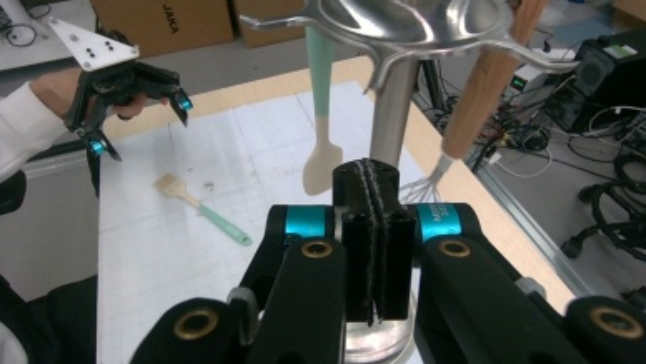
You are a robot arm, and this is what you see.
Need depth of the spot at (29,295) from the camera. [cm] About 111.7 centimetres from the camera.
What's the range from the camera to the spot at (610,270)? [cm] The depth is 115.3 centimetres.
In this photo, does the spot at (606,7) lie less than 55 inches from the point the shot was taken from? nope
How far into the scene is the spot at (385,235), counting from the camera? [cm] 8.2 centimetres, roughly.
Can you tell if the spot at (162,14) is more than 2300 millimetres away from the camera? nope
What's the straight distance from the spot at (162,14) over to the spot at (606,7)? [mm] About 2619 millimetres apart.
